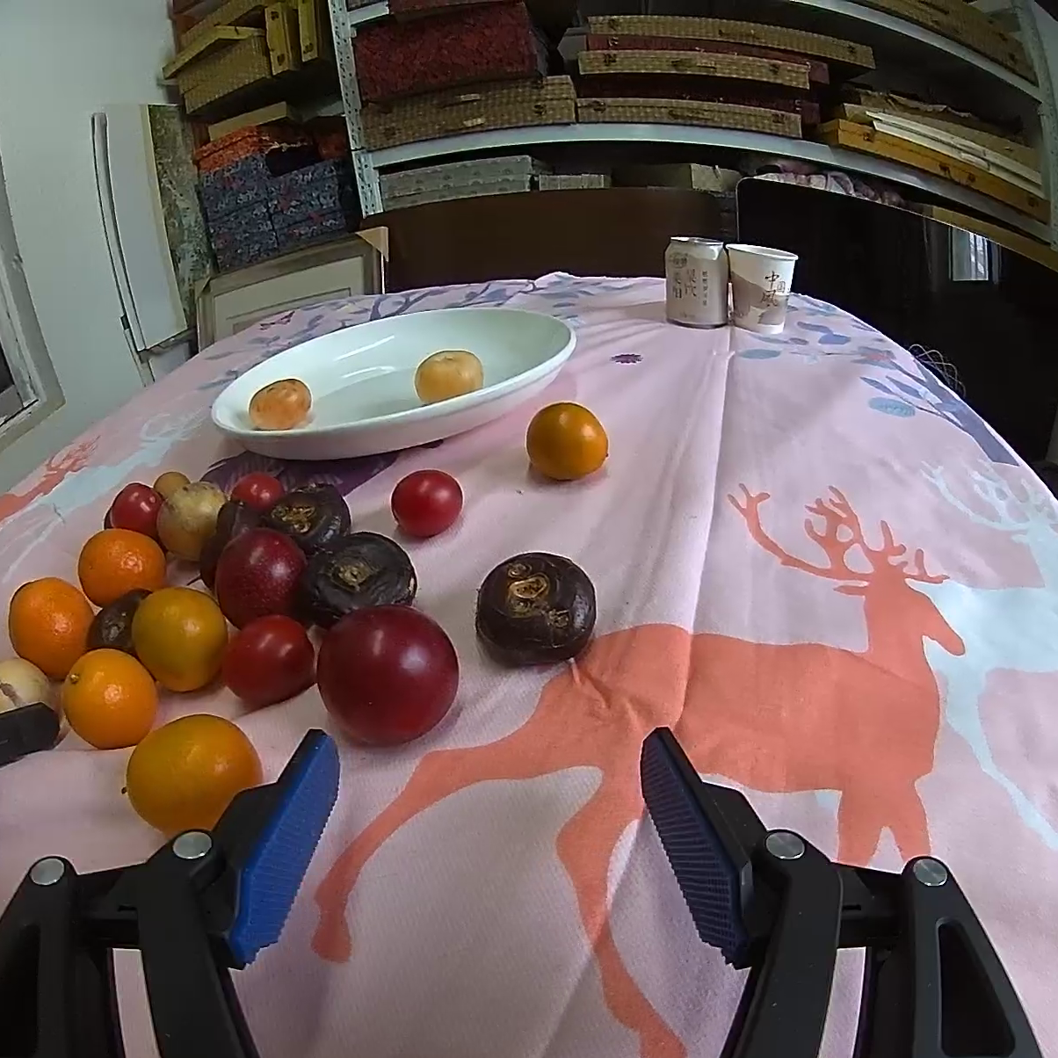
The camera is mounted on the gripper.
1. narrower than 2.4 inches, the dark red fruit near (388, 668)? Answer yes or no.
yes
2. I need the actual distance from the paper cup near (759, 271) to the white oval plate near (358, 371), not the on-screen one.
~14.8 inches
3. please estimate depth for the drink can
~16.3 inches
